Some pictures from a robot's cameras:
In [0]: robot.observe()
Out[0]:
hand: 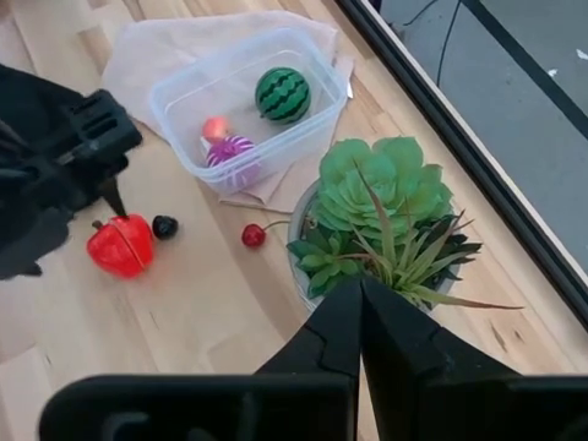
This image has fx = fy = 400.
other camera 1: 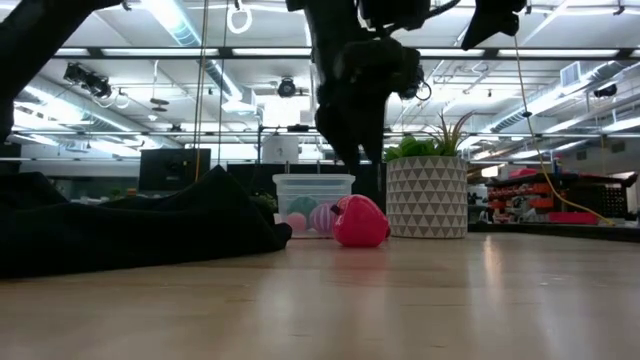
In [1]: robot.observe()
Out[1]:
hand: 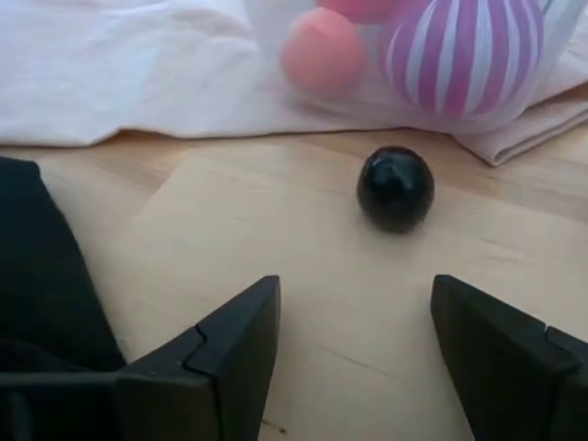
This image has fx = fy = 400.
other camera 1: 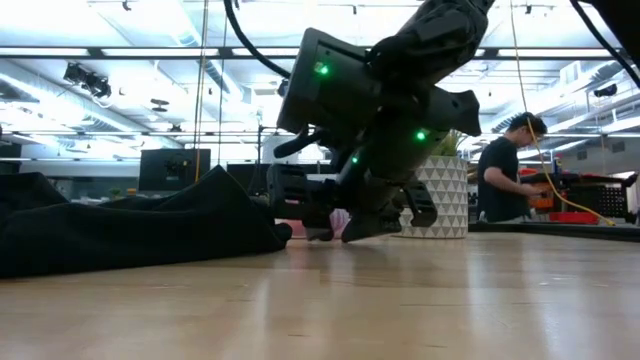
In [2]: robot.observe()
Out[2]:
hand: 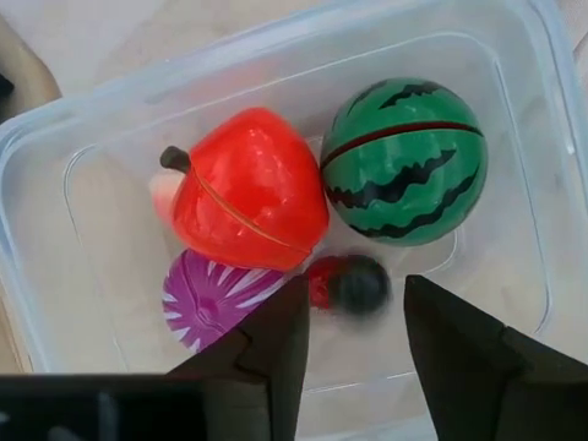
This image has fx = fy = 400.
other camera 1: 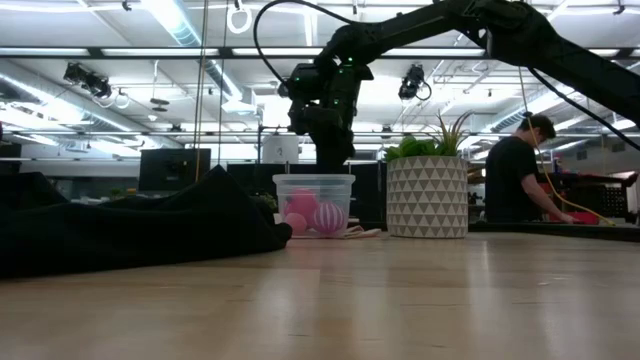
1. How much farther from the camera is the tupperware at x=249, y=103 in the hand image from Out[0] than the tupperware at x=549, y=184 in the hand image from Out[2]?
28.8cm.
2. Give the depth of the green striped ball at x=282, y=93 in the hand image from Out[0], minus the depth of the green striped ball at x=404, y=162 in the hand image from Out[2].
29.2cm.
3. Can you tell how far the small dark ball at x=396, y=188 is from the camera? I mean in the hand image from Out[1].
Around 10.8cm.
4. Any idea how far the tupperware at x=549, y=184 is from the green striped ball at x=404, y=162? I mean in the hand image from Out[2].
Around 9.9cm.
